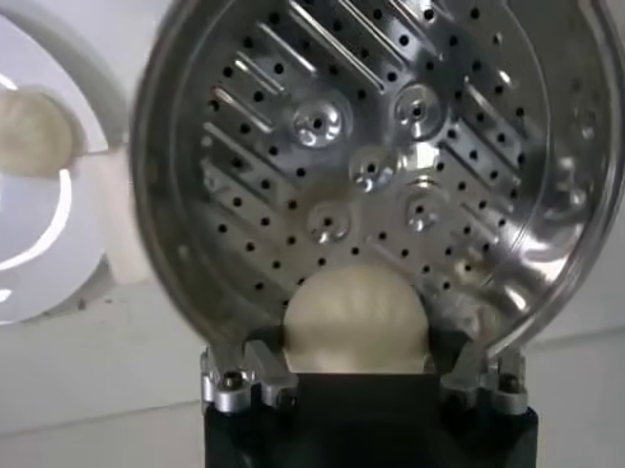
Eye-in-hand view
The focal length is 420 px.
What's the distance from my viewpoint to the baozi at (354, 322)? No need to be exact.
Answer:
22 centimeters.
depth check: pixel (587, 215) beyond pixel (617, 235)?
Answer:
Nope.
